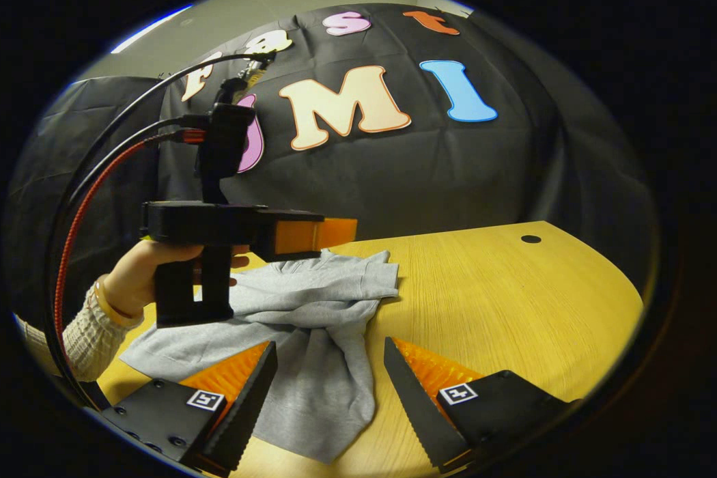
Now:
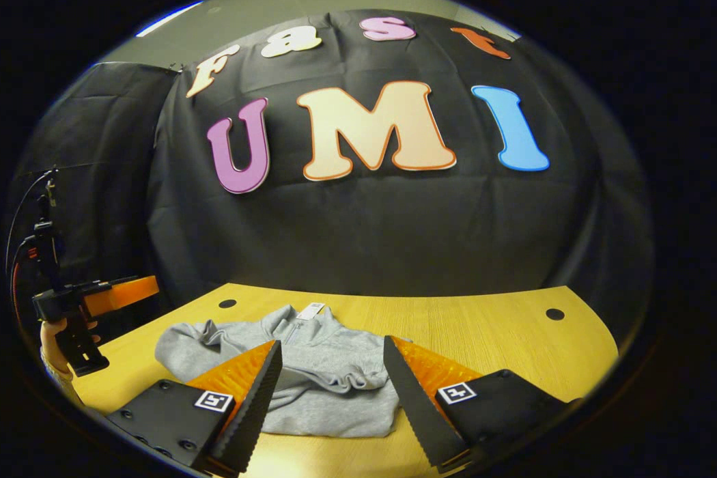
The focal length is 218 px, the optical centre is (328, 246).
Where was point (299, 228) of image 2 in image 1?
[293, 190]
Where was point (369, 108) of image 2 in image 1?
[336, 91]
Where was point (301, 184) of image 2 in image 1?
[290, 155]
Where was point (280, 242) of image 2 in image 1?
[280, 204]
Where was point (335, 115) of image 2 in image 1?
[310, 100]
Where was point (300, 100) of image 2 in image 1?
[281, 93]
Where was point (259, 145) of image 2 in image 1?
[253, 131]
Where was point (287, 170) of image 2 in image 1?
[278, 146]
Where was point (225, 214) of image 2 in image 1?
[229, 190]
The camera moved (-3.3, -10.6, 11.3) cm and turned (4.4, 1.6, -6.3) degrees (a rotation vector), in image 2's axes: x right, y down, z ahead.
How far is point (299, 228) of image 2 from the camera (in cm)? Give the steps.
Same point in image 1: (293, 190)
Lens distortion: too large to triangulate
Estimated depth ≈ 54.8 cm
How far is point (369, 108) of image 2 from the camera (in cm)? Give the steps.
Same point in image 1: (336, 91)
Lens distortion: too large to triangulate
Estimated depth ≈ 40.6 cm
